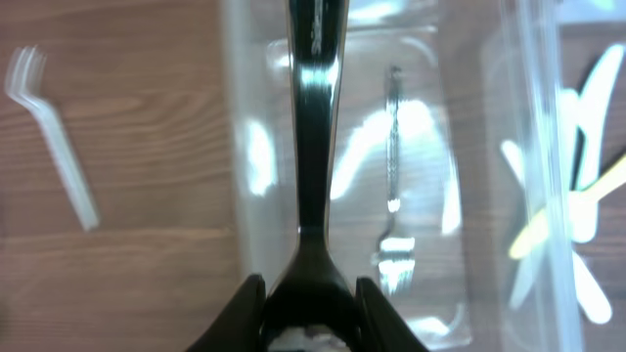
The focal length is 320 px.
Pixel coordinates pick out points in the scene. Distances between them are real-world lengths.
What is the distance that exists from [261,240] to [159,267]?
0.312ft

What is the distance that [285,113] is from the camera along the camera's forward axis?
29.1 cm

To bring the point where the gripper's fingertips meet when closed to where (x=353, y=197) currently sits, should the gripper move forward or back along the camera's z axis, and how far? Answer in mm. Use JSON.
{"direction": "forward", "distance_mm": 193}

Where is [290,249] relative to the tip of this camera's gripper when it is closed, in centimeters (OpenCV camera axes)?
(-2.0, 3.2, 19.1)

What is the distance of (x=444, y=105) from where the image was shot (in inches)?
11.45

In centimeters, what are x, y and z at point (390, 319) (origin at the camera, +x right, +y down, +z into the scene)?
(1.6, 3.0, 6.8)

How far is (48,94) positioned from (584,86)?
49.0 centimetres

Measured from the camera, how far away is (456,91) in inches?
11.45

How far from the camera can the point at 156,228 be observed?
0.286 metres

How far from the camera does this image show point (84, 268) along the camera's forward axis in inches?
11.20

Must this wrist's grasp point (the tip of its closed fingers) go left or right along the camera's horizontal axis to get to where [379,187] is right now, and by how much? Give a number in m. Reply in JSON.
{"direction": "right", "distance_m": 0.060}

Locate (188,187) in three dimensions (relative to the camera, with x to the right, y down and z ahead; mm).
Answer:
(-114, 9, 288)

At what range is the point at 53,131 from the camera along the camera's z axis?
289 millimetres

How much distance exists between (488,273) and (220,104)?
0.288 m

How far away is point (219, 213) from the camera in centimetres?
28.7

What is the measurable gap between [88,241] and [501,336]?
1.257 ft

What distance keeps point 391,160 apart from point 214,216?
16.8cm

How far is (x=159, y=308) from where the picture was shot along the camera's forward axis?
28.3 centimetres

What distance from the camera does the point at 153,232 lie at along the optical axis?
28.6cm

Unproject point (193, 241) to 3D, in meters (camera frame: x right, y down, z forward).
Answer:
(-0.109, 0.058, 0.286)

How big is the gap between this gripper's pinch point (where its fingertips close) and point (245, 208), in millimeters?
201

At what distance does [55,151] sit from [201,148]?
13.5 cm
